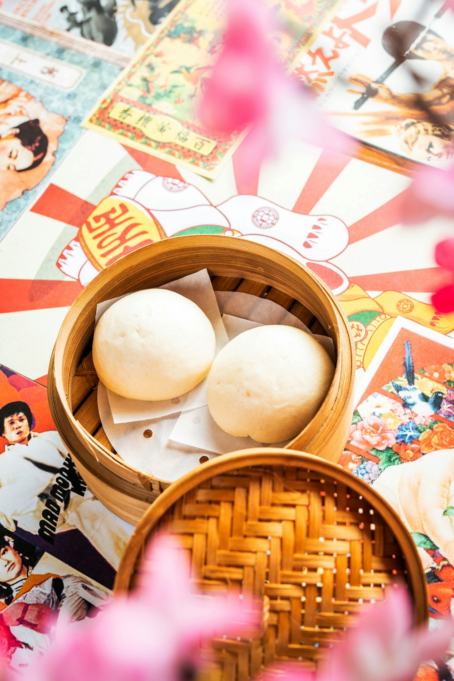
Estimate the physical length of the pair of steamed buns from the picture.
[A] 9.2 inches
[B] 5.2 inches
[B] 5.2 inches
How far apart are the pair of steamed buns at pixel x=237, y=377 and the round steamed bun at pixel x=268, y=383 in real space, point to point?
0.7 inches.
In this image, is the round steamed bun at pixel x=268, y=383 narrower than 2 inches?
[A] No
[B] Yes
[A] No
